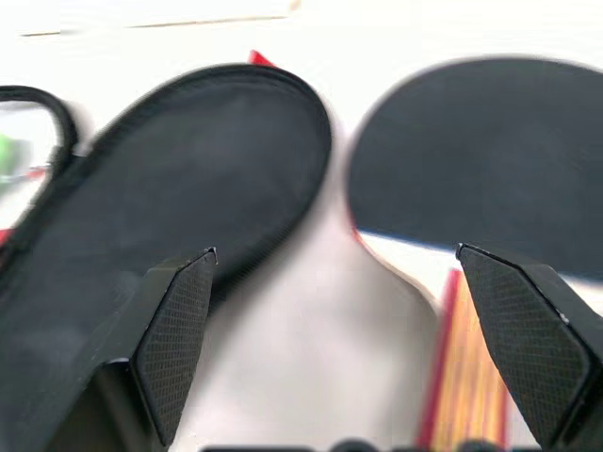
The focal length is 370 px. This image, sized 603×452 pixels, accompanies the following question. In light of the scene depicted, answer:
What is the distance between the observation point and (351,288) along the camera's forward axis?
17.9cm

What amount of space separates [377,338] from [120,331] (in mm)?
124

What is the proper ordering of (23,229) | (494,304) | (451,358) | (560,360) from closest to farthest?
(560,360), (494,304), (451,358), (23,229)

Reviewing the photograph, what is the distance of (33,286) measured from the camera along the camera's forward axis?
207 mm

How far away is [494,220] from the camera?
173 millimetres

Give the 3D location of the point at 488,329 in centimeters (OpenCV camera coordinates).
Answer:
(4.6, 2.5, 8.8)

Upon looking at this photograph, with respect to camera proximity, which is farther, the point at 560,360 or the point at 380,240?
the point at 380,240

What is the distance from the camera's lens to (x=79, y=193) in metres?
0.243

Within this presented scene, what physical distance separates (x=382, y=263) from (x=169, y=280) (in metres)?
0.123

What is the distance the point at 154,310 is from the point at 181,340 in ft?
0.040

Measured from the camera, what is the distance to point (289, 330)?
0.564 feet

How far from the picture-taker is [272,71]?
10.54 inches

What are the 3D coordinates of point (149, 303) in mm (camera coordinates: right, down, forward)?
(-28, 15, 69)

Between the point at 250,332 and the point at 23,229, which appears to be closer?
the point at 250,332

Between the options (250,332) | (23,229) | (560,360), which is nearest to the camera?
(560,360)

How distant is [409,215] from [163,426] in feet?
0.484

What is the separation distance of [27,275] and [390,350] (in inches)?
8.05

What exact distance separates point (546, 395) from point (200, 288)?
7.6 centimetres

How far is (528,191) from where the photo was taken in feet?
0.589

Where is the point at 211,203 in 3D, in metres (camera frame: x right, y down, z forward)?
(-0.048, -0.013, 0.212)

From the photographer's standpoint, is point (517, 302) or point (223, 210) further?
point (223, 210)

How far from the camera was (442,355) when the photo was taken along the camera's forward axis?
0.437 ft

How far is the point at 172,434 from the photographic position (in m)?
0.071
